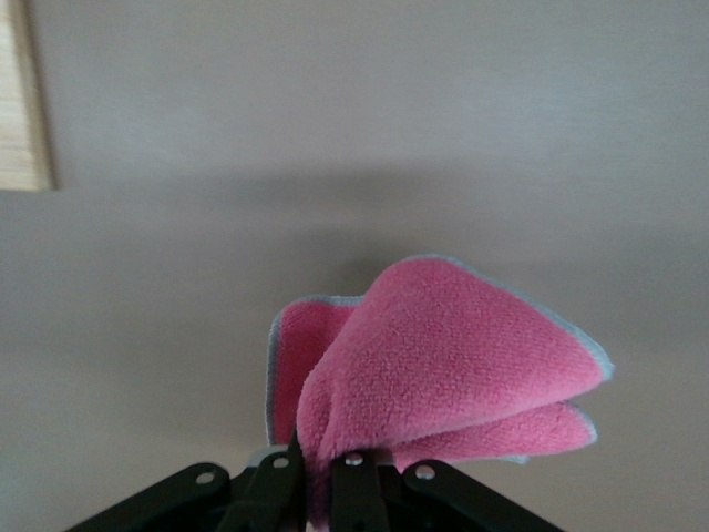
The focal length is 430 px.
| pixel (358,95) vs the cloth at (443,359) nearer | The cloth at (443,359) |
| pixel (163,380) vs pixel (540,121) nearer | Pixel (540,121) |
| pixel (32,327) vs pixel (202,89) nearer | Pixel (202,89) |
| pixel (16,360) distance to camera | 506 mm |
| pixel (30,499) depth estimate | 566 mm |
